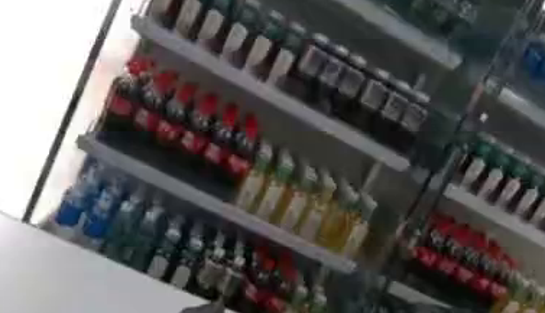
Please estimate how far pixel (97, 77) lies from pixel (483, 143). Use m. Round it.
1.2 m.
Please estimate how far pixel (197, 244) lies from pixel (512, 297). Use m. Round it.
1.1 m.
Please estimate how far pixel (135, 36) lies from pixel (49, 108). Use m. Round it.
0.7 m.
What's the depth of pixel (512, 297) in this frame, in m? Round it.
1.6 m.
Taking pixel (483, 143) as the reference, how far behind it is pixel (29, 100) in depth, in m? Round it.
0.4 m.
Quick one: depth of pixel (97, 77), in m? Round it.
1.3 m.
Tell me the distance from the camera to pixel (197, 244). Use m. Round it.
1.4 m.
